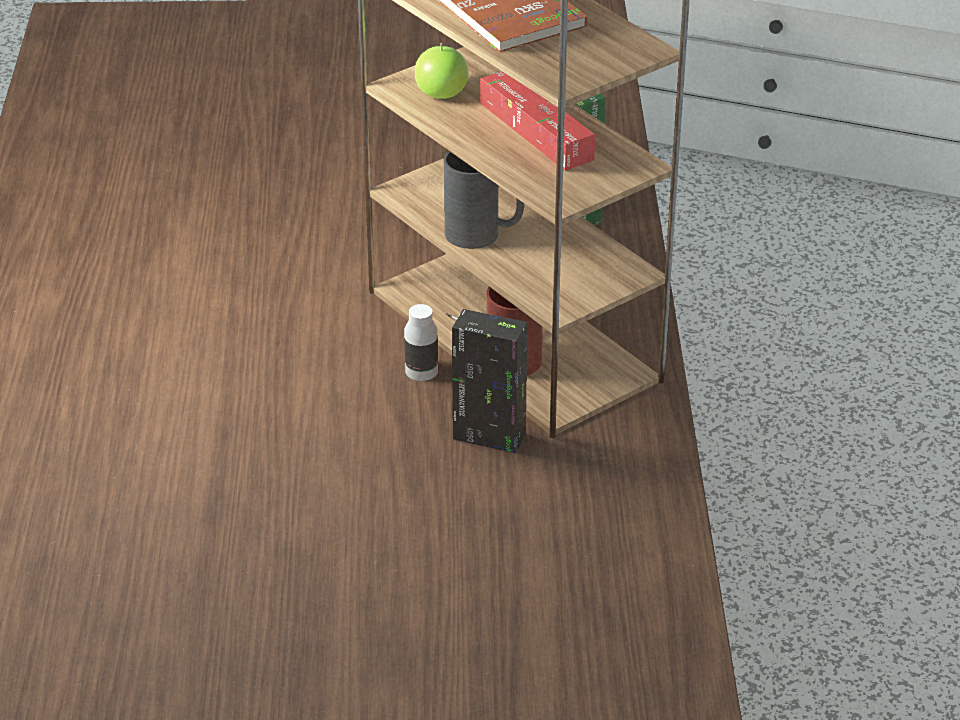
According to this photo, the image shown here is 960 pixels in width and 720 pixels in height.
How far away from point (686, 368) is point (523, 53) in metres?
1.489

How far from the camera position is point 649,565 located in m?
2.479

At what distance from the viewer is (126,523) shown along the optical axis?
8.322 ft

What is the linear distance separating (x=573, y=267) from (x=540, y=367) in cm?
16.4

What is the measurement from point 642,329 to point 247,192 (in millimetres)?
651

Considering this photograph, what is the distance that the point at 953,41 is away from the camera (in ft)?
13.404

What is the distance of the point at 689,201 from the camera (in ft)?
14.081

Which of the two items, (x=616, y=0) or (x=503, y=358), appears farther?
(x=616, y=0)

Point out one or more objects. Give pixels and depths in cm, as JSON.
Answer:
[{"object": "box", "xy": [536, 119], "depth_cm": 257.0}, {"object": "bottle", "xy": [421, 344], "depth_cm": 271.7}]

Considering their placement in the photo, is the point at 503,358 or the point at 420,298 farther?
the point at 420,298

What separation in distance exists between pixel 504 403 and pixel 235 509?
35.1 centimetres

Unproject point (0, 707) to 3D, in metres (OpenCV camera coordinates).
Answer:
(-0.521, 0.378, 2.302)

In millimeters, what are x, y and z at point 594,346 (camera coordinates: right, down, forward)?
(151, -18, 2797)

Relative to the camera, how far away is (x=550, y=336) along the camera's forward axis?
281.4 centimetres

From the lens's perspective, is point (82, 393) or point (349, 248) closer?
point (82, 393)

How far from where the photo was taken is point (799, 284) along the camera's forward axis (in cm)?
406.5

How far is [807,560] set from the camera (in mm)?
3456

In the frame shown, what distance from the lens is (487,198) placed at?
2.658 metres
